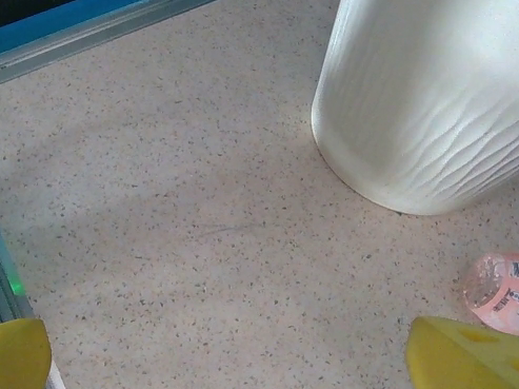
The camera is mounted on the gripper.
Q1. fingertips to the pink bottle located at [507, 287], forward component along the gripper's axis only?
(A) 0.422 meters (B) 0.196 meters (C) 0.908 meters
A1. B

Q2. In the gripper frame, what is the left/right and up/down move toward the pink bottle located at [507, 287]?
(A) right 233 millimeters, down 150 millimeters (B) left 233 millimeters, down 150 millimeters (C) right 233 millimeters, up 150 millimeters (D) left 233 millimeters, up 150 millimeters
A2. A

